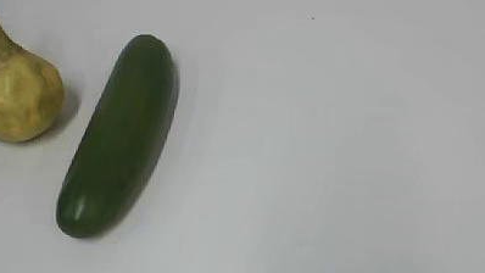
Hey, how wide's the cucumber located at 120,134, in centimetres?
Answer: Around 5.5 centimetres, I'd say.
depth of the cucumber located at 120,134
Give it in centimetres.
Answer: That's 41.4 centimetres.
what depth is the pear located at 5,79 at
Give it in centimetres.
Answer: Close to 41.3 centimetres.
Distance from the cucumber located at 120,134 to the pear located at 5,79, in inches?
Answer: It comes to 3.4 inches.
